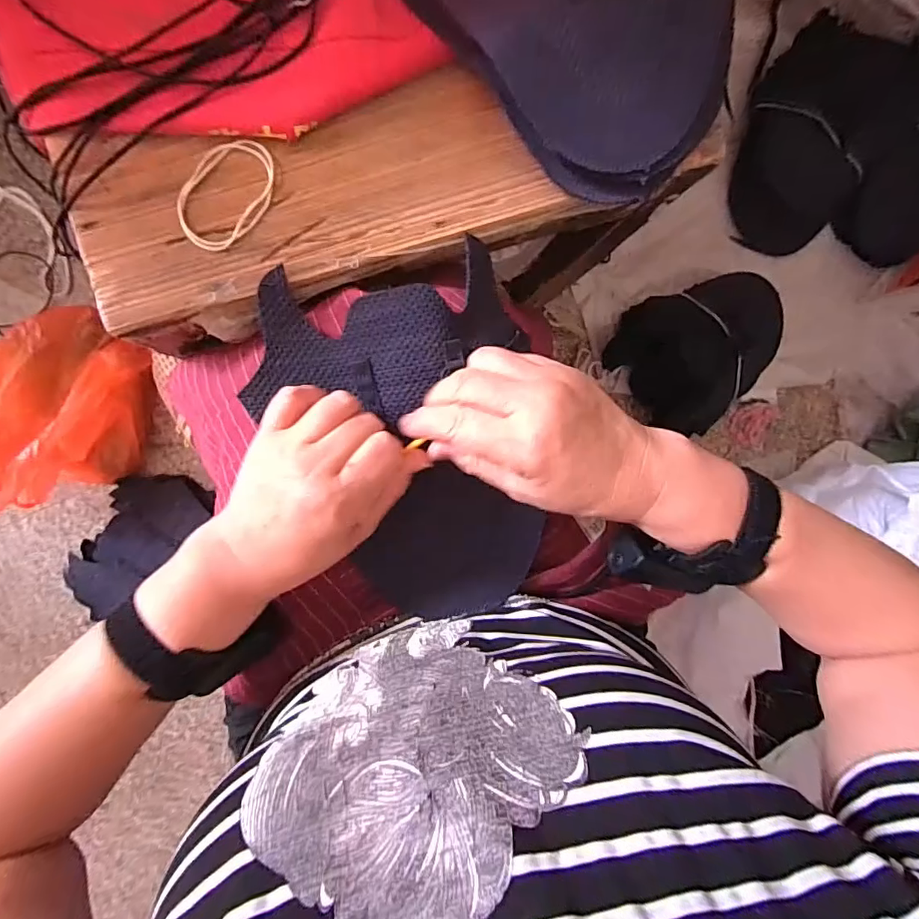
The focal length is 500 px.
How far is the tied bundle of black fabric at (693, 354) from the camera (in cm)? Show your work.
Edges: (635, 402), (764, 277)
Physical size ≈ 28.3 cm
Apparent size = √((764 - 635)² + (402 - 277)²) = 180 px
Distance = focal length · physical size / apparent size = 500 · 28.3 / 180 = 78.6 cm
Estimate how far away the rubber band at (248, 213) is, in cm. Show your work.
Edges: (225, 142), (225, 251)
Physical size ≈ 6.8 cm
Apparent size = 251 - 142 = 109 px
Distance = focal length · physical size / apparent size = 500 · 6.8 / 109 = 31.2 cm
